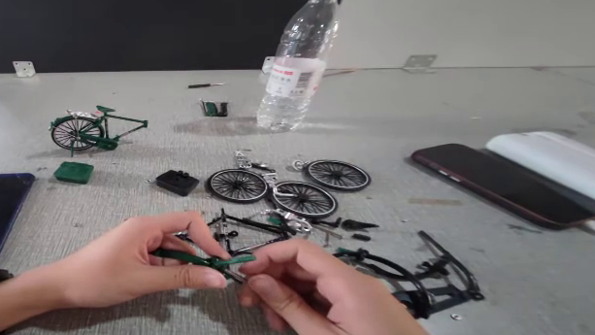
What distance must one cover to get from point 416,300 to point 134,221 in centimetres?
22.8

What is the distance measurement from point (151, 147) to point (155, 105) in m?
0.16

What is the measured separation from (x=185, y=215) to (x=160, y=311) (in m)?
0.10

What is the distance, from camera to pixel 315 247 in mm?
219

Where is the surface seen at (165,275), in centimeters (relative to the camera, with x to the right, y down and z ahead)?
(-7.7, 9.5, 18.4)

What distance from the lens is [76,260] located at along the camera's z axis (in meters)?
0.16

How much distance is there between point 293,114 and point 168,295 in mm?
372

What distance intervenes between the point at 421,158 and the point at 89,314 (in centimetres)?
43.7

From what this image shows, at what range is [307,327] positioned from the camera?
200mm

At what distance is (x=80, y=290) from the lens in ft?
0.51

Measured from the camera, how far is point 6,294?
133mm

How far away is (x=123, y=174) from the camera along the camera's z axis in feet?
1.07

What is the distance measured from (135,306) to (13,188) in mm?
218

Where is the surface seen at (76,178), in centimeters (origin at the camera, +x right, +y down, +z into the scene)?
(-23.5, 1.5, 28.5)

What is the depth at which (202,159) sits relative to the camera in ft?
1.28

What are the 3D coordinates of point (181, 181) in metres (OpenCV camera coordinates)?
(-0.115, 0.020, 0.322)

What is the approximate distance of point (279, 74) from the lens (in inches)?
16.98

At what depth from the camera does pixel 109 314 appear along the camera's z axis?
0.19m
